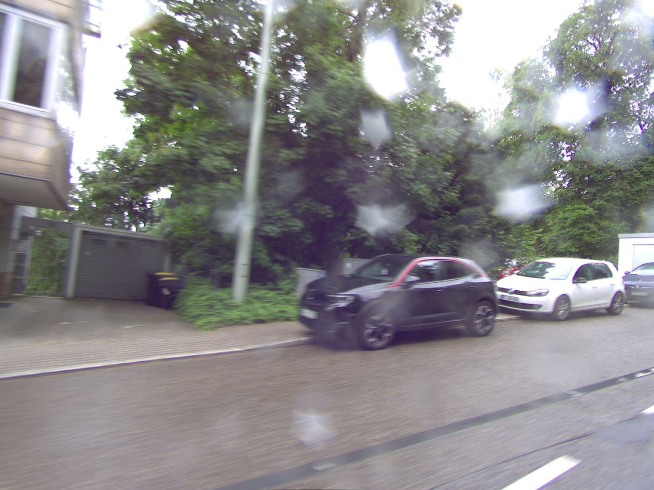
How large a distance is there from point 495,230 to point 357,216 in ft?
19.1

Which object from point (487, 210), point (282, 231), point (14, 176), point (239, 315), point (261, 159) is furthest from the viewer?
point (487, 210)

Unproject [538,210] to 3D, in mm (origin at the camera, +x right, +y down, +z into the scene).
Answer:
(21676, -3400, 41904)

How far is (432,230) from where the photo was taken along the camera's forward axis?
13.1m

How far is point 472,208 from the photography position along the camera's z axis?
42.4ft

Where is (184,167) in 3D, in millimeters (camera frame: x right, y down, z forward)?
(-3120, -1622, 8713)

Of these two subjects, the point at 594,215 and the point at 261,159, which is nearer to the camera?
the point at 261,159

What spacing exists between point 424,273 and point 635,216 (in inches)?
1306

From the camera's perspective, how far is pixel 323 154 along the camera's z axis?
31.7 ft

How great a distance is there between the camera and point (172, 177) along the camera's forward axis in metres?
11.0

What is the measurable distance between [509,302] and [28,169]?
10.8 meters

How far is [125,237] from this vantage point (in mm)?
13497

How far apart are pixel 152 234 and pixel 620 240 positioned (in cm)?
2871

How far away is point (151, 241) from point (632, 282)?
642 inches

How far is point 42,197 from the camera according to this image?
9614mm

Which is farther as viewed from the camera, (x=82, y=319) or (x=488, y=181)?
(x=488, y=181)

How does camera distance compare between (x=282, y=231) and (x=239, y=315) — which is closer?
(x=239, y=315)

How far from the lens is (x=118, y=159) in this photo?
2021 cm

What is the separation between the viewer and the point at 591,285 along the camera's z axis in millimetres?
10940

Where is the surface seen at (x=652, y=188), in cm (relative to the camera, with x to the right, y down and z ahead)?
(2494, -415, 3168)

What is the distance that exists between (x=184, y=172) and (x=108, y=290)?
619cm

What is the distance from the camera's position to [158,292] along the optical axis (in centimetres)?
1257

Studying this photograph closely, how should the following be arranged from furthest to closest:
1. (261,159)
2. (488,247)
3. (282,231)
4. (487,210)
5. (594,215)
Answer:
(594,215), (488,247), (487,210), (261,159), (282,231)
